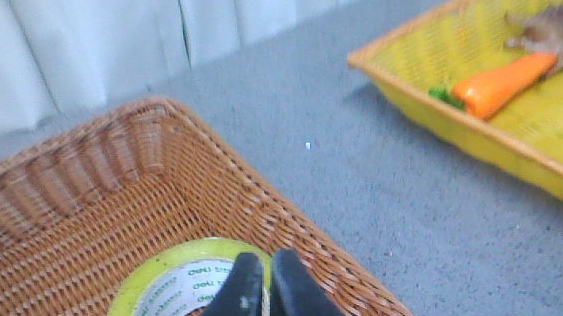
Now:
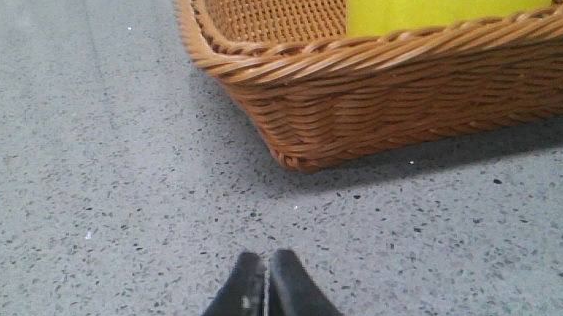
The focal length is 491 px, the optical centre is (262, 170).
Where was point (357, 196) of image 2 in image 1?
out of view
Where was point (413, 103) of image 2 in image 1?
out of view
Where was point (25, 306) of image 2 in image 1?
out of view
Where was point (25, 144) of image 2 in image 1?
out of view
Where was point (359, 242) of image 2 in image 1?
out of view
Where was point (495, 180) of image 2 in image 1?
out of view
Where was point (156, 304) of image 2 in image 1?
out of view
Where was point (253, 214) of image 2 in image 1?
out of view
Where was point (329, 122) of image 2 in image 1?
out of view
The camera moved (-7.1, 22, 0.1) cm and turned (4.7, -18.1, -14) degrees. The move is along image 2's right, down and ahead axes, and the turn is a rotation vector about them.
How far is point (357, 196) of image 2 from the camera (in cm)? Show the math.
Match in image 1: out of view, so can't triangulate
Depth ≈ 21.0 cm
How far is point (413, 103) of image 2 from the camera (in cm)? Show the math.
Match in image 1: out of view, so can't triangulate
Depth ≈ 19.9 cm
